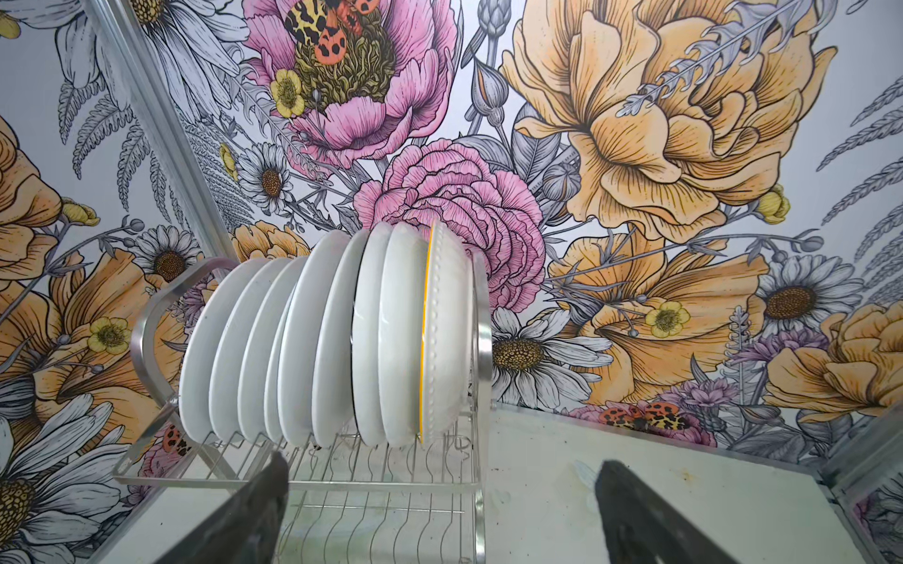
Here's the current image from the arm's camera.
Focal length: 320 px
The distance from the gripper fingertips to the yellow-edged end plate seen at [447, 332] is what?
13.7 cm
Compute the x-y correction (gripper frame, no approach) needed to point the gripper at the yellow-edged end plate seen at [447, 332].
right 0.6 cm, down 3.6 cm
